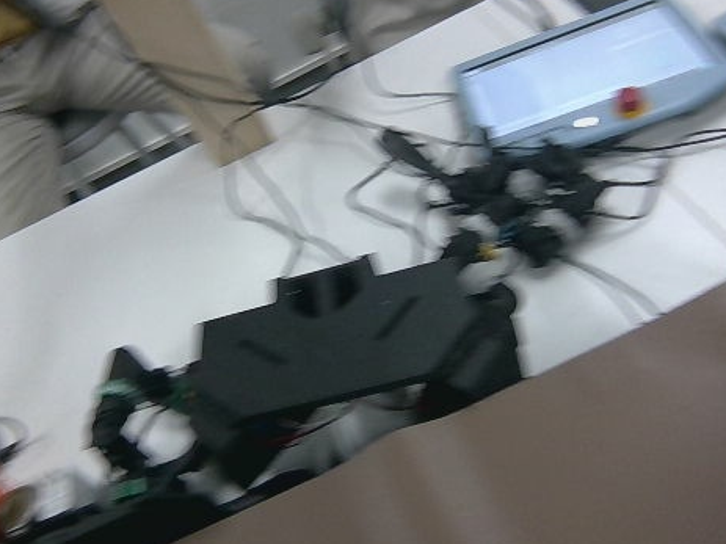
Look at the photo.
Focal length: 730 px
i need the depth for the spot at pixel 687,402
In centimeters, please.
50.2 cm
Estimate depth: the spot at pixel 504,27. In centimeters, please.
105.0 cm
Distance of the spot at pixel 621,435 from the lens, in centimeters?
50.4 cm
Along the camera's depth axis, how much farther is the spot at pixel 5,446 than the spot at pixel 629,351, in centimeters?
35.5 cm
